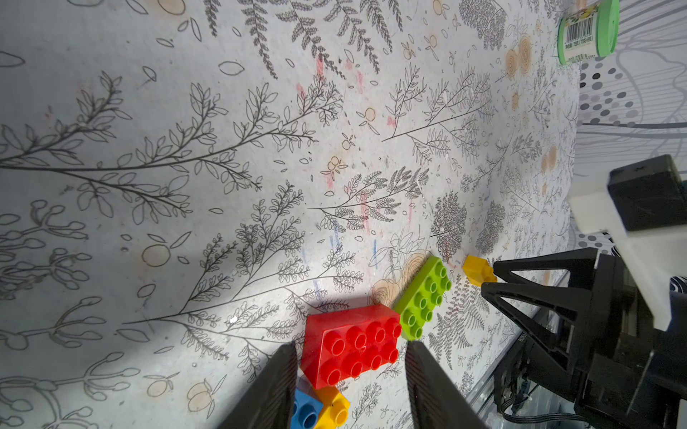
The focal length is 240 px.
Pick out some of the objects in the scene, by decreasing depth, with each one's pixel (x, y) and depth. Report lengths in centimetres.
green-lidded plastic container: [592, 31], 32.3 cm
green toy brick: [416, 306], 19.3 cm
yellow toy brick: [334, 414], 13.9 cm
red toy brick: [338, 346], 13.7 cm
blue toy brick: [307, 409], 12.8 cm

